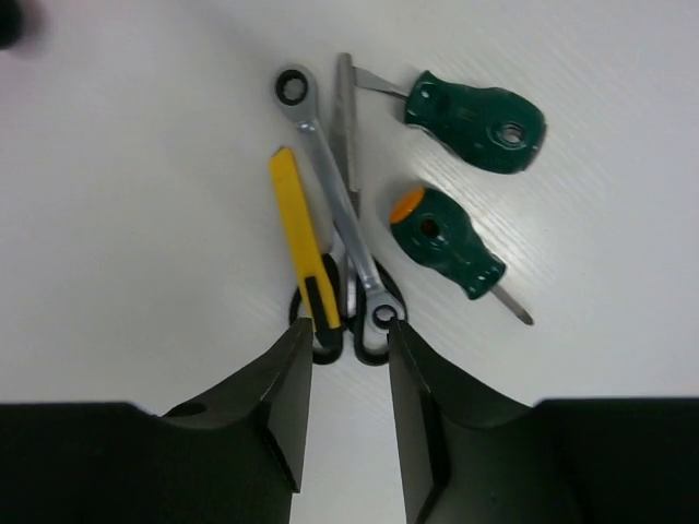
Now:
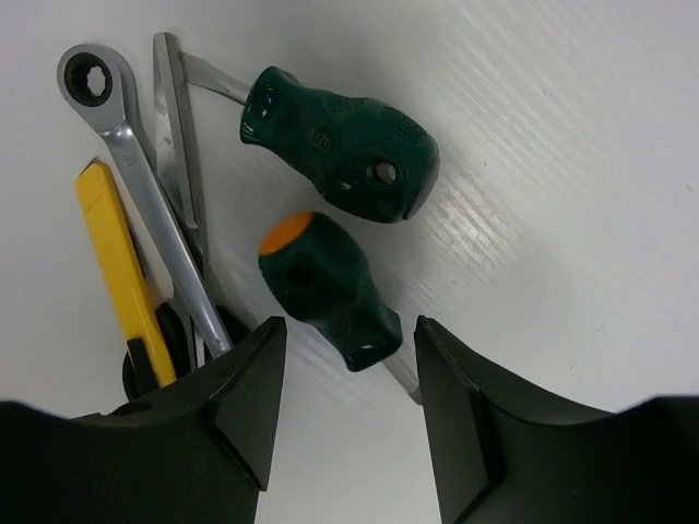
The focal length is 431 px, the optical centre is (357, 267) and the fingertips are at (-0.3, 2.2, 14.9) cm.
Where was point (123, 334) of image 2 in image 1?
[298, 274]
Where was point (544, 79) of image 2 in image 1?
[609, 71]
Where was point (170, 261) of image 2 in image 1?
[339, 218]
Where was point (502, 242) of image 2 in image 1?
[583, 192]
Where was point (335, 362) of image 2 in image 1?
[456, 296]
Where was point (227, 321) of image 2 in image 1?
[377, 265]
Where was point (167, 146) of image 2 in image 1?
[343, 131]
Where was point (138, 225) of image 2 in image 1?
[315, 192]
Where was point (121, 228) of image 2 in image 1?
[303, 194]
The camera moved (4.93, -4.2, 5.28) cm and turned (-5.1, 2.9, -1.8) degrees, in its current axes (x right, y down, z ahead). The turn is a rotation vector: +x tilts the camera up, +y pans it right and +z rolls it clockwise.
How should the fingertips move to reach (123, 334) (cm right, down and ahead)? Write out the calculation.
In image 1: (298, 274)
Lens distortion: small
Corrected for the turn = (298, 274) rotated by (5.1, -2.9, 1.8) degrees = (276, 233)
Shift in x = 276 - 123 = 153 px
Pixels from centre = 276 - 357 = -81 px
Depth = (focal length × move right - pixels from centre × move ahead) / shift = (431 × 4.93 - (-81) × 5.28) / 153 = (2124.83 - (-427.68)) / 153 = 2552.51 / 153 = 16.7 cm
Right of the camera = (x - centre x) × depth / focal length = (123 - 357) × 16.7 / 431 = -9.1 cm
Down from the camera = (y - centre y) × depth / focal length = (334 - 267) × 16.7 / 431 = 2.6 cm
Offset = (right, down, depth) - fingertips = (-9.1, 2.6, 16.7) - (-0.3, 2.2, 14.9) = (-8.8, 0.4, 1.8) cm
Would closing now pinch that exact spot? no
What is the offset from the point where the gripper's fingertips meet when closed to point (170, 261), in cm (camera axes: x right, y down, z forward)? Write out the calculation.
In image 1: (339, 218)
Lens distortion: small
Corrected for the turn = (339, 218) rotated by (5.1, -2.9, 1.8) degrees = (319, 178)
Shift in x = 319 - 170 = 149 px
Pixels from centre = 319 - 357 = -38 px
Depth = (focal length × move right - pixels from centre × move ahead) / shift = (431 × 4.93 - (-38) × 5.28) / 149 = (2124.83 - (-200.64)) / 149 = 2325.47 / 149 = 15.6 cm
Right of the camera = (x - centre x) × depth / focal length = (170 - 357) × 15.6 / 431 = -6.8 cm
Down from the camera = (y - centre y) × depth / focal length = (261 - 267) × 15.6 / 431 = -0.2 cm
Offset = (right, down, depth) - fingertips = (-6.8, -0.2, 15.6) - (-0.3, 2.2, 14.9) = (-6.5, -2.4, 0.7) cm
Would closing now pinch that exact spot? no
